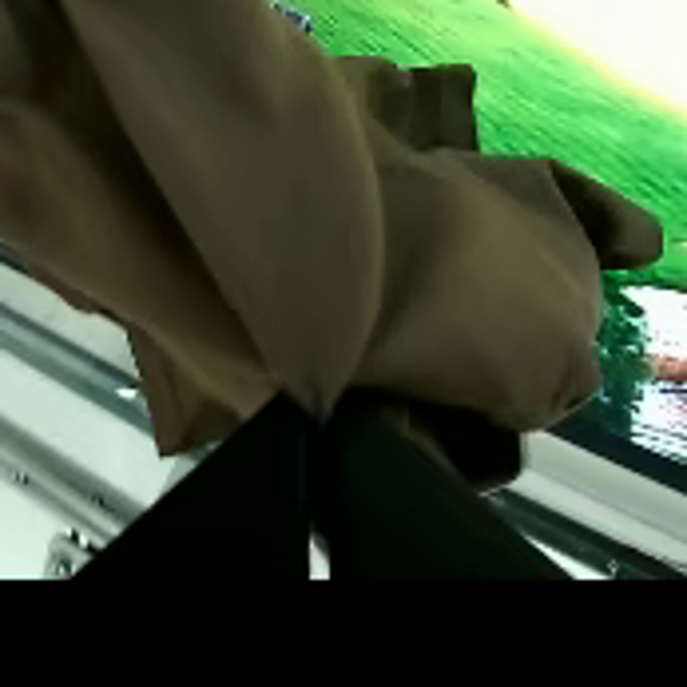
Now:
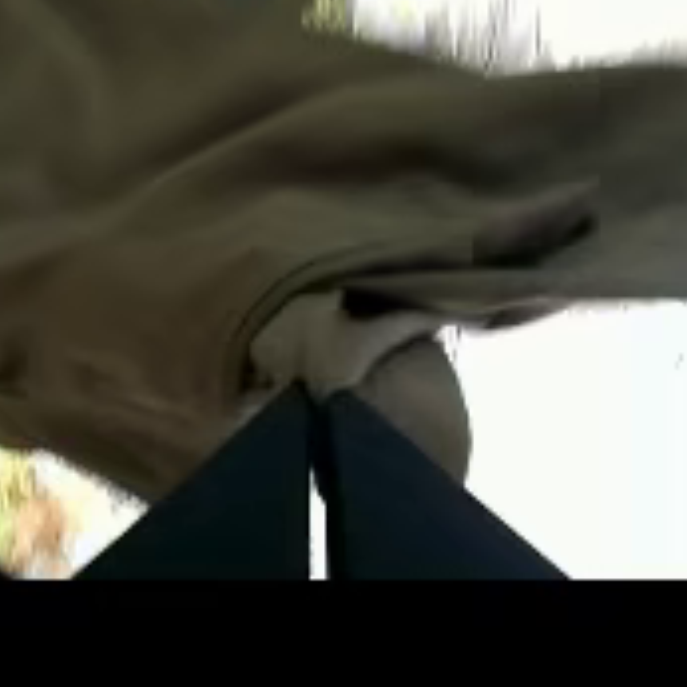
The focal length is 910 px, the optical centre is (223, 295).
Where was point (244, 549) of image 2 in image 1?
on the gripper
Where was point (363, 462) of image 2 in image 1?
on the gripper
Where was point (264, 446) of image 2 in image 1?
on the gripper
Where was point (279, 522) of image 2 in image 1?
on the gripper
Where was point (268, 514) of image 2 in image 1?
on the gripper
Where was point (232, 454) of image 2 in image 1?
on the gripper
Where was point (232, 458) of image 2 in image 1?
on the gripper
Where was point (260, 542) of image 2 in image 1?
on the gripper
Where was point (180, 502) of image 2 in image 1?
on the gripper
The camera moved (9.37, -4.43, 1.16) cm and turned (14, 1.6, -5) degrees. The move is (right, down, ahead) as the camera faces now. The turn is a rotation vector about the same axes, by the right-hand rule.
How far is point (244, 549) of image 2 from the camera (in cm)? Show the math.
In image 1: it moves with the camera, so can't triangulate
Depth by eye ≈ 10.3 cm
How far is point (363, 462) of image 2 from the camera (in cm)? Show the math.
In image 1: it moves with the camera, so can't triangulate
Depth by eye ≈ 12.7 cm
